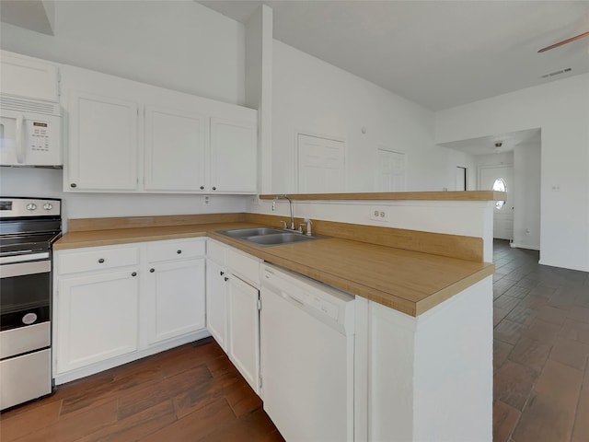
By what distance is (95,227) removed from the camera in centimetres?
223

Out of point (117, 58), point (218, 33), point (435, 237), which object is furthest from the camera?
point (218, 33)

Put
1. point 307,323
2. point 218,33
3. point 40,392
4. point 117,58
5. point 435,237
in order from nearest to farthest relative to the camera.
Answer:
1. point 307,323
2. point 435,237
3. point 40,392
4. point 117,58
5. point 218,33

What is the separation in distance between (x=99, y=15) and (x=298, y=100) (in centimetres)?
218

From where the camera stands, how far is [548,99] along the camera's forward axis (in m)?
4.49

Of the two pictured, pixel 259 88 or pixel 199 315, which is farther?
pixel 259 88

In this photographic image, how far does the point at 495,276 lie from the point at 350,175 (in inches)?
101

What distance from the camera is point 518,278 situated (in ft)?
12.3

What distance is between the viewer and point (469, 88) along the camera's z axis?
480cm

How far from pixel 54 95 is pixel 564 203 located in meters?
6.63

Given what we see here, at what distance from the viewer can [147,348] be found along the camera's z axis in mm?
1935

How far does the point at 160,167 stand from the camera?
2.24 meters

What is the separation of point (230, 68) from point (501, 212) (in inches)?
298

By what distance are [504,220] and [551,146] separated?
3.01 metres

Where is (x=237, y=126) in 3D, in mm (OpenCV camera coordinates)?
(-561, -936, 2625)

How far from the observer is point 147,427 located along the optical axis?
1378 mm

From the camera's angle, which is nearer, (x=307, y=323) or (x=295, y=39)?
(x=307, y=323)

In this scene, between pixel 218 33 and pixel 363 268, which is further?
pixel 218 33

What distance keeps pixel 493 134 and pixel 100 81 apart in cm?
623

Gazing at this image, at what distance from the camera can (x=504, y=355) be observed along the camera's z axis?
193 centimetres

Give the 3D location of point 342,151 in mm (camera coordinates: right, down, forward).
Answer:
(764, -1099, 4184)

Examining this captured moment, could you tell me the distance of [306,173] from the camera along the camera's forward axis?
3.72m

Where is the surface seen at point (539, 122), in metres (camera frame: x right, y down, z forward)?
(4.25, -1.72, 4.59)
